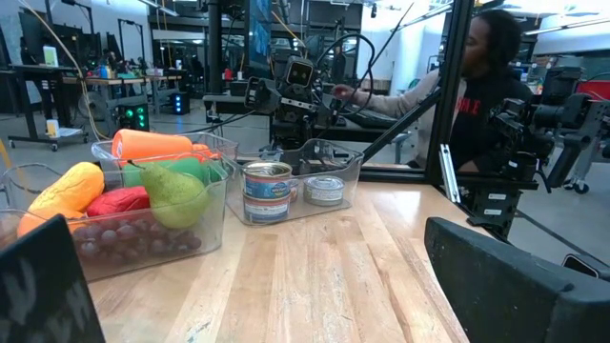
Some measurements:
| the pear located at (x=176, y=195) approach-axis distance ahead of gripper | 260 millimeters |
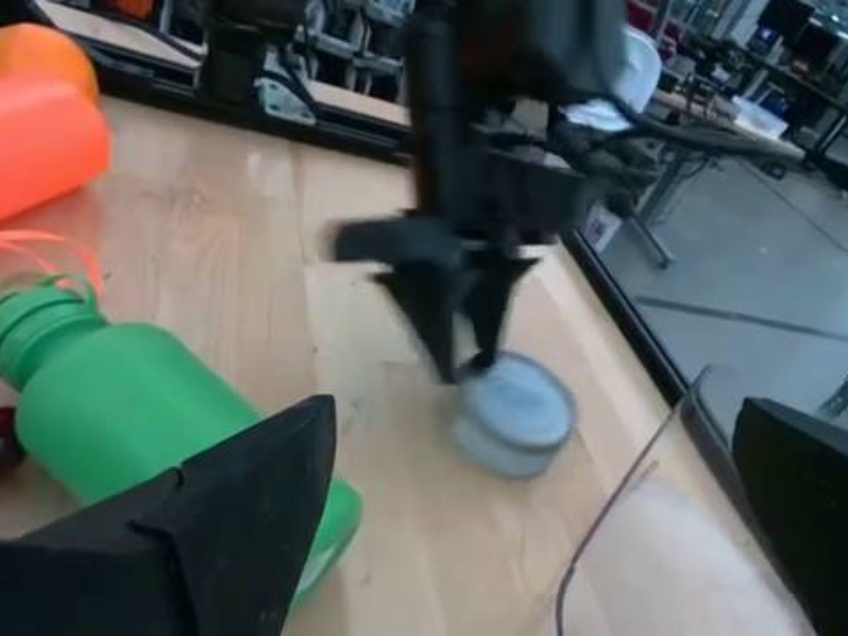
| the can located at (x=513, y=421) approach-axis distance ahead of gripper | 207 millimeters |
